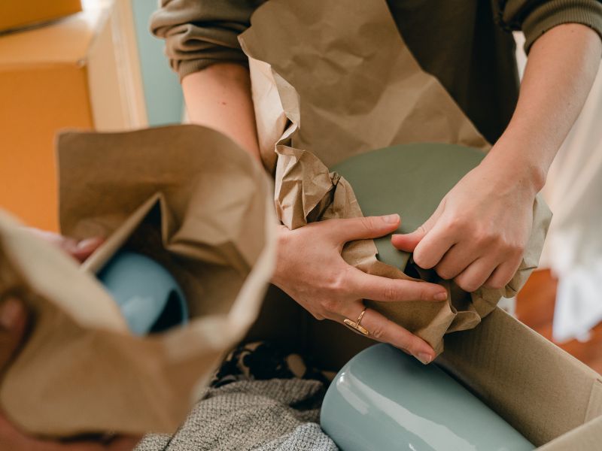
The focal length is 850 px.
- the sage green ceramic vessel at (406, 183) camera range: 36 inches
